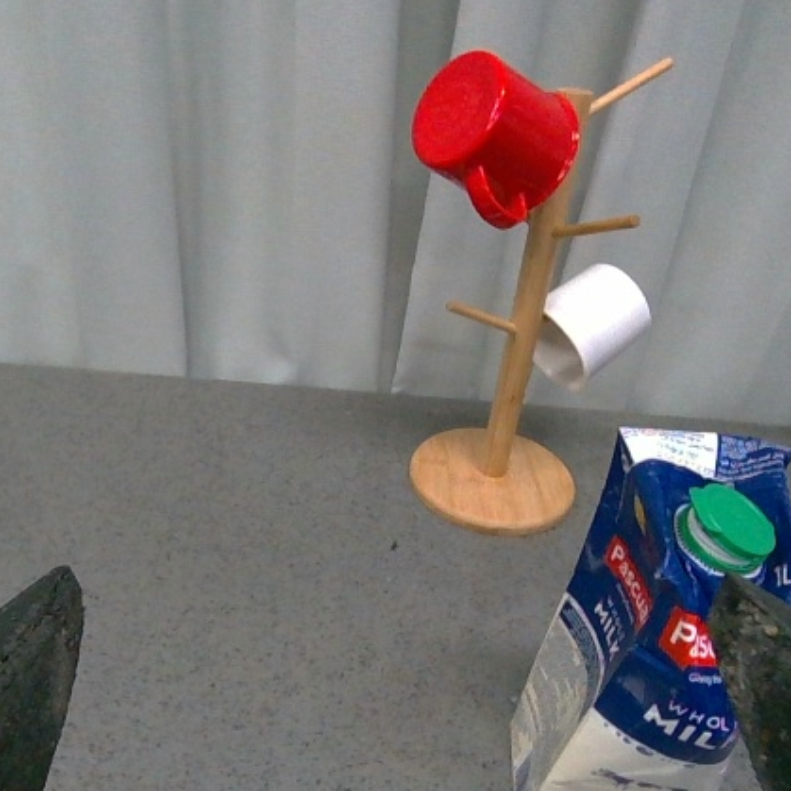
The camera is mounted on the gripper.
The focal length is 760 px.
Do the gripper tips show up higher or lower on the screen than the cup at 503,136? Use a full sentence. The gripper tips are lower in the picture.
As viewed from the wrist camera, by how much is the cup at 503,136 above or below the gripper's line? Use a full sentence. Looking through the wrist camera, the vertical separation between the gripper's forward line and the cup at 503,136 is 1.6cm up.
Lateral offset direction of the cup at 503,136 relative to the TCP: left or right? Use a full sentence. To center on the cup at 503,136, the arm must translate right.
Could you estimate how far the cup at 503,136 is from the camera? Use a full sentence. The distance between the lens and the cup at 503,136 is 39.9cm.
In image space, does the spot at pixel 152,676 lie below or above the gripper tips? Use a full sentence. The spot at pixel 152,676 appears below the gripper tips in the frame.
